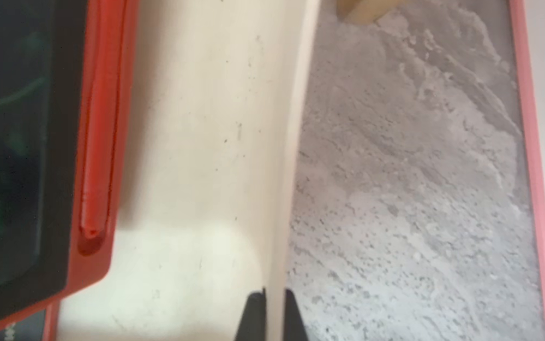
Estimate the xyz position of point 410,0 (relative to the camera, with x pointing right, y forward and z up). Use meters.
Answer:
(0.054, 0.135, 0.061)

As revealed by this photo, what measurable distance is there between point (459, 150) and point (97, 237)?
130mm

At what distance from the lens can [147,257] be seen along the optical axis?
140mm

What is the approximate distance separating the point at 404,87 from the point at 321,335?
0.307 ft

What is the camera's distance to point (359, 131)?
141 mm

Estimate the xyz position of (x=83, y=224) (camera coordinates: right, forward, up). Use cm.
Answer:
(-5.3, 10.6, -1.3)

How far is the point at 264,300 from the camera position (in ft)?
0.308

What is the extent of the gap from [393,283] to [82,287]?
10.8 cm

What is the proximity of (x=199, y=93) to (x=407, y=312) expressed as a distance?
111 mm

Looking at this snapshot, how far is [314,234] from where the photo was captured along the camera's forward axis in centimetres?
14.6

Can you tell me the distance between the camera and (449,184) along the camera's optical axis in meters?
0.146

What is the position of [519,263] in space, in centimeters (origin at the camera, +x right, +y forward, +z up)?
(9.5, 15.2, -3.2)

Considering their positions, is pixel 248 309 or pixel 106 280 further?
pixel 106 280

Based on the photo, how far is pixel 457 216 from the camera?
14.8 centimetres

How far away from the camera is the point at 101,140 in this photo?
0.104 metres

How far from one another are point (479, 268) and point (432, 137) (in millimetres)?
50

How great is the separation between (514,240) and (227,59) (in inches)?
5.04

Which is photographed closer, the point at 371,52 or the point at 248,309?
the point at 248,309

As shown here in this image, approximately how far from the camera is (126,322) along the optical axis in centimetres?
14.3

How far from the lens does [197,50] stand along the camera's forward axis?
128 mm

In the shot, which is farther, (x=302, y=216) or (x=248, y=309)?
(x=302, y=216)
